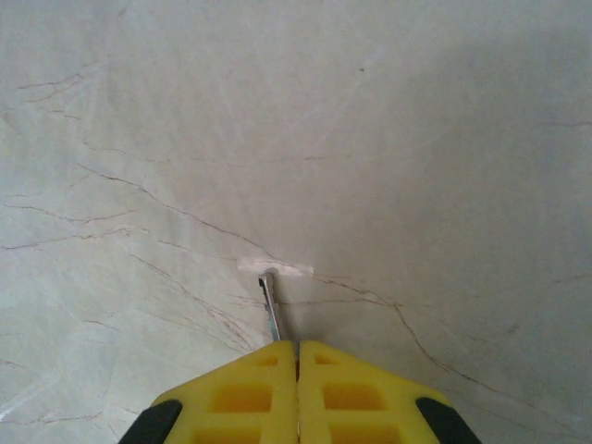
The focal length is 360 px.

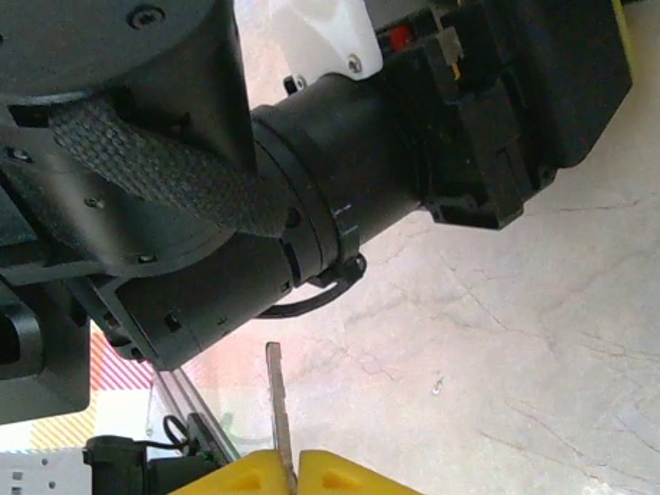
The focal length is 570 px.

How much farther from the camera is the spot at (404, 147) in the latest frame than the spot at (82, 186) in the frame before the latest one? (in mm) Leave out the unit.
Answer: 65
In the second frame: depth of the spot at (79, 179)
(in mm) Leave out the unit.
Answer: 103
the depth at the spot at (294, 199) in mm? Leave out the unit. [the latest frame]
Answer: 165
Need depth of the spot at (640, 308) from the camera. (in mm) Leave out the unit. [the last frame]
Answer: 205
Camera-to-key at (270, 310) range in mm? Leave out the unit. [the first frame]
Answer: 96
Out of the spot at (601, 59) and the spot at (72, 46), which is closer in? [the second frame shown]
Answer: spot at (72, 46)
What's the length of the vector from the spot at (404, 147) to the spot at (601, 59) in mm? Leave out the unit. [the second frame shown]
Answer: 69
